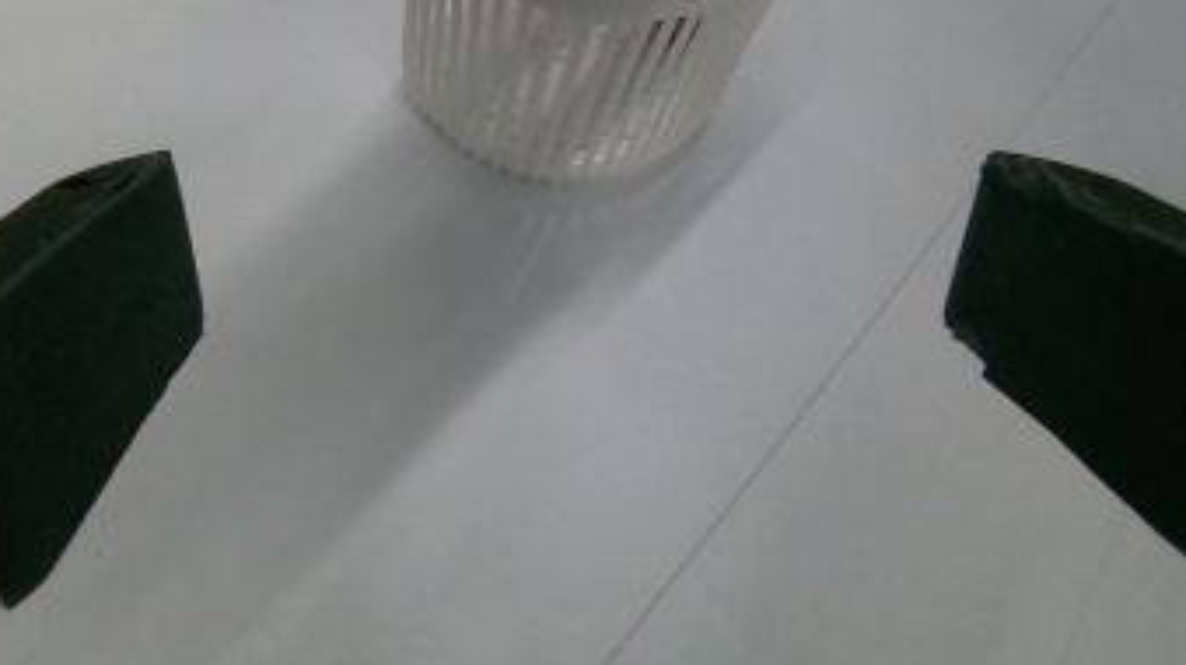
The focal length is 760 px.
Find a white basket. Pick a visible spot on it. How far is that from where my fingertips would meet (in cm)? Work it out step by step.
Where the fingertips would meet: at (558, 216), depth: about 10.8 cm
White basket: at (568, 82), depth: about 21.2 cm
Forward = object depth - fingertip depth = 21.2 - 10.8 = 10.4 cm
Right of the fingertips: about 0.7 cm
Down from the fingertips: about -4.2 cm
Total distance = sqrt(forward^2 + right^2 + down^2) = sqrt(10.4^2 + 0.7^2 + (-4.2)^2) = 11.2 cm
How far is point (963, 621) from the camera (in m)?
0.207
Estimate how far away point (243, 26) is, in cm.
27.1
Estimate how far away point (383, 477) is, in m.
0.199
